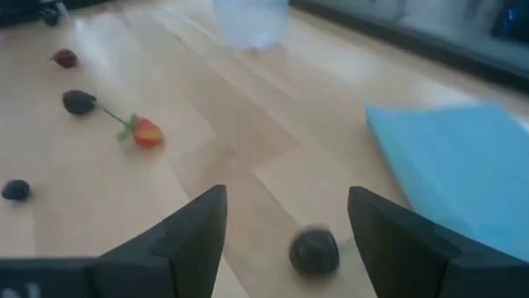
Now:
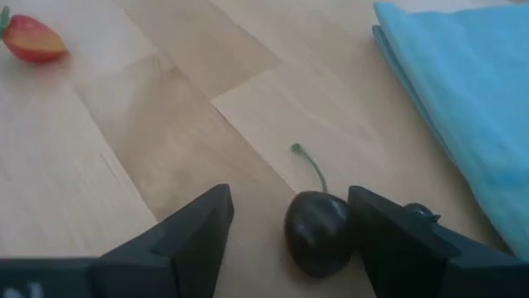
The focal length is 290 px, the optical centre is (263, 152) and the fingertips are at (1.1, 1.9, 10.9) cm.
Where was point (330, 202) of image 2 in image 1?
[326, 236]
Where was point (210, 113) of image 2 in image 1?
[252, 179]
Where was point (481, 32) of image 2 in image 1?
[445, 125]
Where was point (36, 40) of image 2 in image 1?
[149, 133]
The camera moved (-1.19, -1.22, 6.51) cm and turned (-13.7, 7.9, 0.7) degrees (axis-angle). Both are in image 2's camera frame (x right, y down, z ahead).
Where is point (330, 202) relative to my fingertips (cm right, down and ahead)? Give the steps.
In image 1: (326, 236)
Lens distortion: small
Corrected for the turn = (326, 236) rotated by (13.7, -7.9, -0.7) degrees = (284, 163)
Shift in x = 284 − 330 = -46 px
Pixels from centre = 284 − 263 = 21 px
Depth = (focal length × move right − pixels from centre × move ahead) / shift = (290 × (-1.19) − 21 × 6.51) / (-46) = (-345.1 − 136.71) / (-46) = -481.81 / (-46) = 10.5 cm
Right of the camera = (x − centre x) × depth / focal length = (330 − 263) × 10.5 / 290 = 2.4 cm
Down from the camera = (y − centre y) × depth / focal length = (202 − 152) × 10.5 / 290 = 1.8 cm
From the fingertips = (right, down, depth) − fingertips = (2.4, 1.8, 10.5) − (1.1, 1.9, 10.9) = (1.3, -0.1, -0.4) cm
Between the fingers? yes
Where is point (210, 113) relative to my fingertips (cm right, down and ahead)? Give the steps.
In image 1: (252, 179)
Lens distortion: small
Corrected for the turn = (252, 179) rotated by (13.7, -7.9, -0.7) degrees = (211, 109)
Shift in y = 109 − 113 = -4 px, too small to triangulate
Estimated depth ≈ 13.0 cm
Right of the camera = (x − centre x) × depth / focal length = (210 − 263) × 13.0 / 290 = -2.4 cm
Down from the camera = (y − centre y) × depth / focal length = (113 − 152) × 13.0 / 290 = -1.7 cm
From the fingertips = (right, down, depth) − fingertips = (-2.4, -1.7, 13.0) − (1.1, 1.9, 10.9) = (-3.5, -3.6, 2.1) cm
Between the fingers? no
